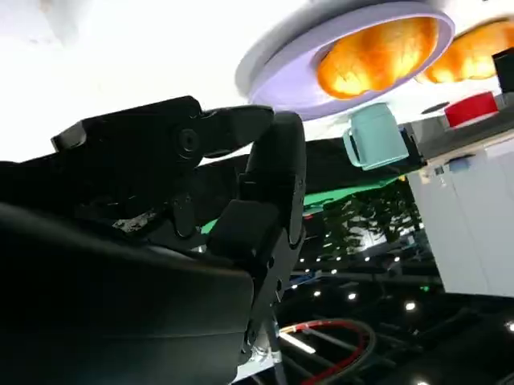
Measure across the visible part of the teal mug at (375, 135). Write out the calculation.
True size ~ 8.7 cm
Opposite edges: (345, 147), (397, 128)
Apparent size = sqrt((397 - 345)**2 + (147 - 128)**2) = 55 px
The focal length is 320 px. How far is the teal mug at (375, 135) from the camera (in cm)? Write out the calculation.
Distance = focal length * true size / apparent size = 320 * 8.7 / 55 = 50.6 cm
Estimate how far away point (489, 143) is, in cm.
179.4
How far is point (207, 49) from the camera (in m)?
0.226
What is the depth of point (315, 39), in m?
0.222
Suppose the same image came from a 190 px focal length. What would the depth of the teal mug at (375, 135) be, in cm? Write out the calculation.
Distance = focal length * true size / apparent size = 190 * 8.7 / 55 = 30.1 cm
